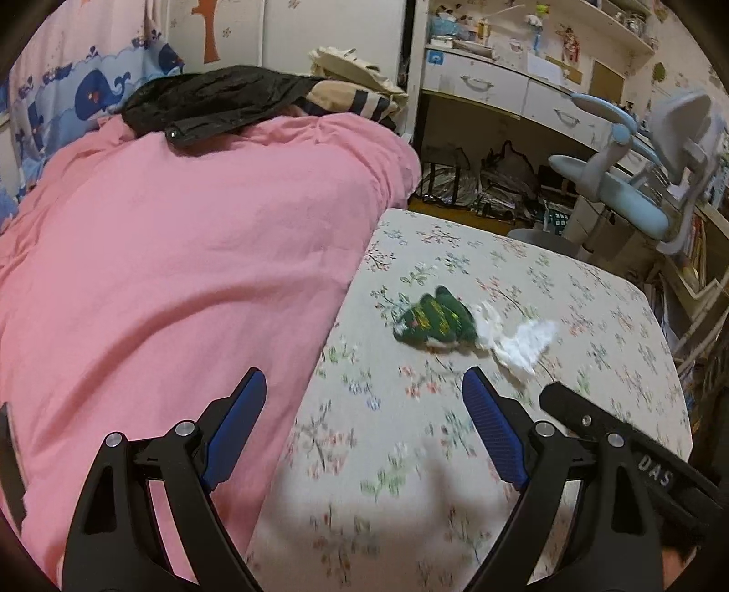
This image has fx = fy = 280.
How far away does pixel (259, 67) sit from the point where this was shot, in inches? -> 23.9in
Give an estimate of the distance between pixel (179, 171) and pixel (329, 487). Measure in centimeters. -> 41.0cm
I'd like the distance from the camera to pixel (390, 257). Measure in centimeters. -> 30.7cm
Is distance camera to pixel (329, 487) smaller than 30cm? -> yes
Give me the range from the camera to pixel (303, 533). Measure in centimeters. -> 11.9cm
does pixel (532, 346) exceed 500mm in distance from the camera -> no
